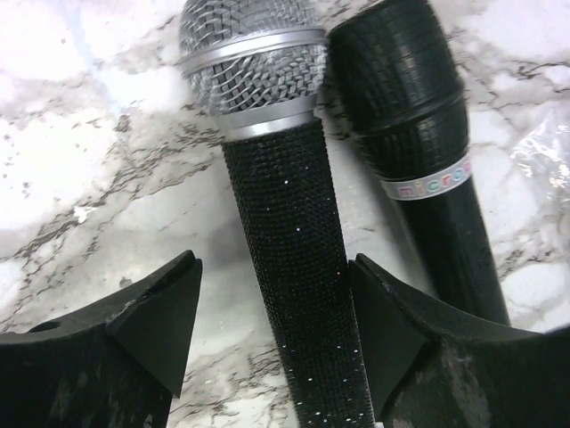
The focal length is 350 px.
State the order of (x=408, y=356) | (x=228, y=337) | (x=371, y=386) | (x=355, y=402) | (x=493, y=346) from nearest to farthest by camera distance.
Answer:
(x=493, y=346), (x=408, y=356), (x=371, y=386), (x=355, y=402), (x=228, y=337)

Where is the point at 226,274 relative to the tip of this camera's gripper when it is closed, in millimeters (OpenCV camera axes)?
(-24, 9, 21)

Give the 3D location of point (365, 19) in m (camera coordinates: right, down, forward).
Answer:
(0.026, -0.065, 0.115)

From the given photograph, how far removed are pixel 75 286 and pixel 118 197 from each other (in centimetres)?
4.8

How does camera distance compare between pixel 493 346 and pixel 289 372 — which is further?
pixel 289 372

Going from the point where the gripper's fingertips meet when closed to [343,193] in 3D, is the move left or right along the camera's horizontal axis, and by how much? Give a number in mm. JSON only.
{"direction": "right", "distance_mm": 33}

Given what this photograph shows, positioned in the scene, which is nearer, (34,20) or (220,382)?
(34,20)

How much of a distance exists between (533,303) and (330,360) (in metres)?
0.146

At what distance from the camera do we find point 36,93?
0.138 metres

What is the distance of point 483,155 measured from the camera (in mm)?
175

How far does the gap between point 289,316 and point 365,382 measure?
0.047 m

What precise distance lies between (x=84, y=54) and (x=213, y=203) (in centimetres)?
7.8

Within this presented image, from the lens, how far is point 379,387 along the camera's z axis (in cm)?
10.1

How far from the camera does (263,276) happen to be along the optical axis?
5.24 inches

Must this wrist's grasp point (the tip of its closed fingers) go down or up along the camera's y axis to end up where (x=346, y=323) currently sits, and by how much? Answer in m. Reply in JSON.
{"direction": "down", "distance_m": 0.022}

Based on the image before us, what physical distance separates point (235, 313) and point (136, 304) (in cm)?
9.0

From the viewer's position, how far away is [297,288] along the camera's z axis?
0.128 metres

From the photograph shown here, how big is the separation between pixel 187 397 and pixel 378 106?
172 mm

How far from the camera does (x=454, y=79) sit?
0.123m

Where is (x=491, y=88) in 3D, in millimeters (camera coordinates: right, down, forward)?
(98, -61, 166)

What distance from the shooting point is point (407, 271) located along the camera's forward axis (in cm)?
18.5

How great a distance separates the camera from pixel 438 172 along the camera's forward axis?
13.1cm

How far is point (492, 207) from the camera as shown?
0.601ft

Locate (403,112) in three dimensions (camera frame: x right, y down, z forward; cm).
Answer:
(4.0, -3.6, 12.0)

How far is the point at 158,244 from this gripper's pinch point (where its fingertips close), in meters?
0.056

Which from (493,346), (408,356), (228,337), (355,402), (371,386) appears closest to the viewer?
(493,346)

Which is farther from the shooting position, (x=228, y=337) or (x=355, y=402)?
(x=228, y=337)
